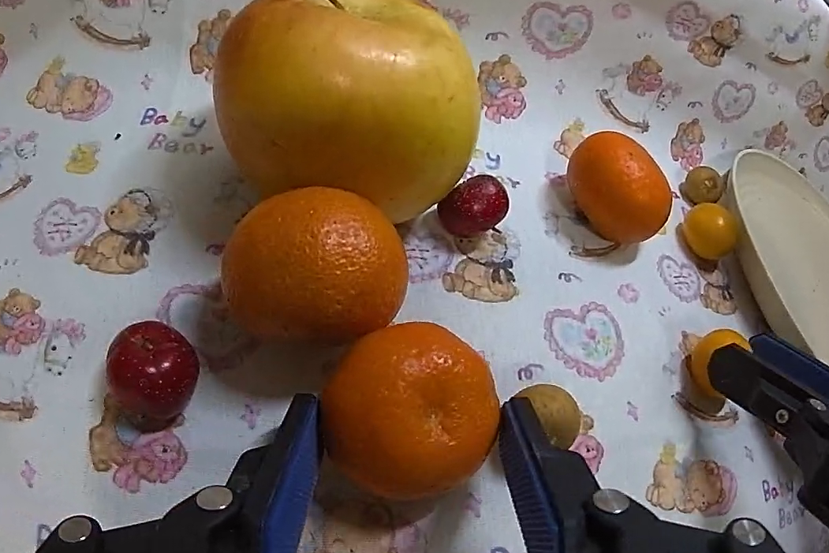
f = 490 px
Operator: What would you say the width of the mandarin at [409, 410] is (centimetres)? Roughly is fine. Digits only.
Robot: 4
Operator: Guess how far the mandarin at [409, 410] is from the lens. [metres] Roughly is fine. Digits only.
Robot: 0.10
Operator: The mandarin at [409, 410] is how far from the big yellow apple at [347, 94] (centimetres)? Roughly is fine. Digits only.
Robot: 8
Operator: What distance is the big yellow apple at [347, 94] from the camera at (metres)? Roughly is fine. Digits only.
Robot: 0.12
